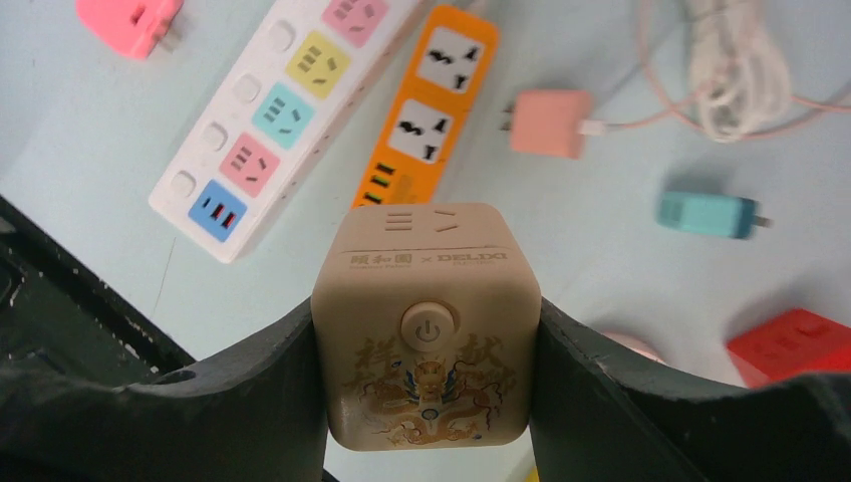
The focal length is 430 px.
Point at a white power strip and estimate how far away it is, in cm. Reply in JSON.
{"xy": [323, 44], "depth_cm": 28.5}
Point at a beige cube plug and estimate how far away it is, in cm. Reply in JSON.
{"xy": [427, 300], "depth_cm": 10.1}
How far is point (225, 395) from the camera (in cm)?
6.4
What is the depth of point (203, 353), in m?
0.363
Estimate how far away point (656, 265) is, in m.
0.320
